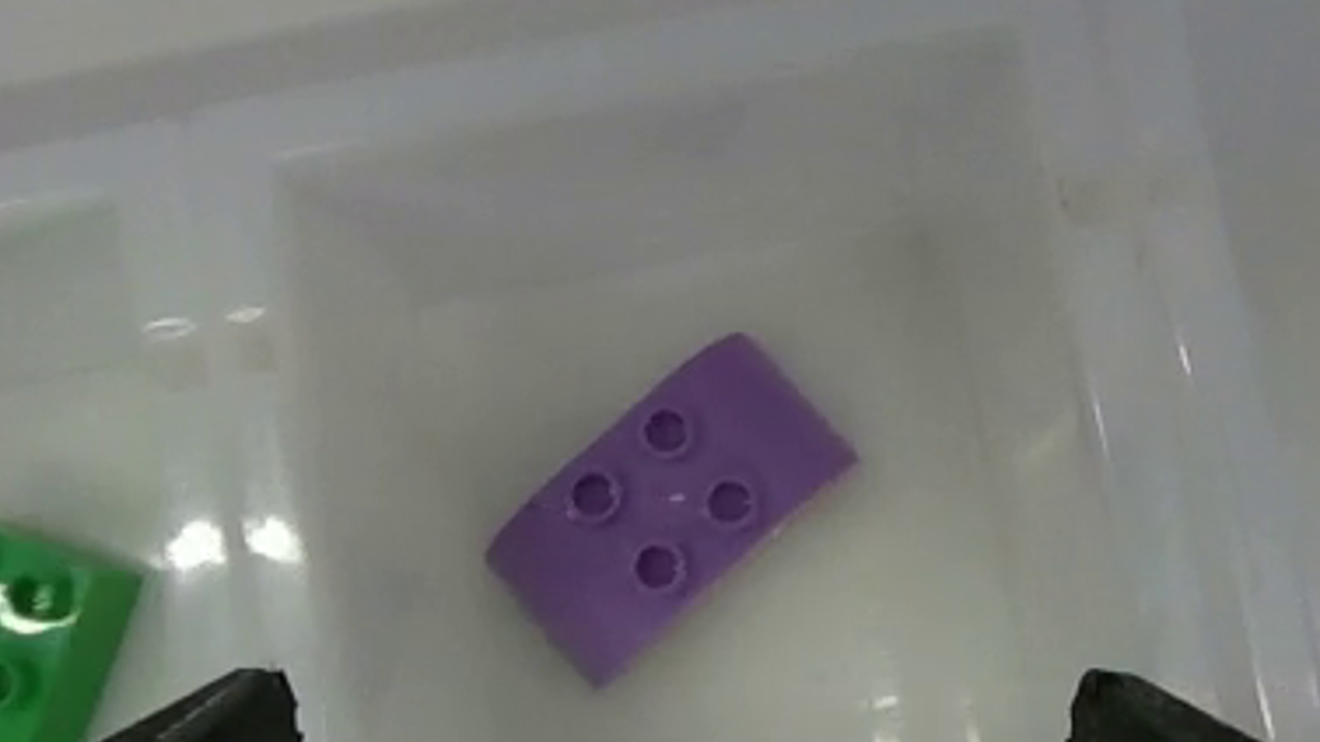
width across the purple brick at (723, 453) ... 3 cm
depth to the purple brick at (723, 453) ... 23 cm
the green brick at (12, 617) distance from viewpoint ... 24 cm
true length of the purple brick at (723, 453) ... 6 cm
